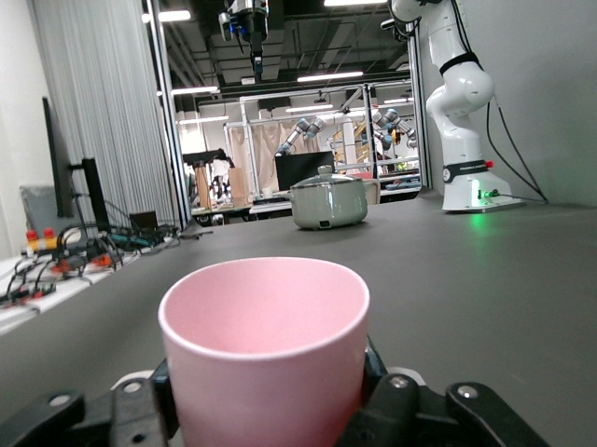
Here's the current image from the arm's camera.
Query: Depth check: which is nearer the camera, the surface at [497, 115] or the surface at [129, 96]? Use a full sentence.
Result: Comparing the surface at [497, 115] with the surface at [129, 96], the nearer to the camera is the surface at [497, 115].
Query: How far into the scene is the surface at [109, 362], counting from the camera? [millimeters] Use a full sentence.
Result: The surface at [109, 362] has a depth from the camera of 359 mm.
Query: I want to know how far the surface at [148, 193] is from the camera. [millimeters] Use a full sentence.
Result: The distance between the lens and the surface at [148, 193] is 2768 mm.
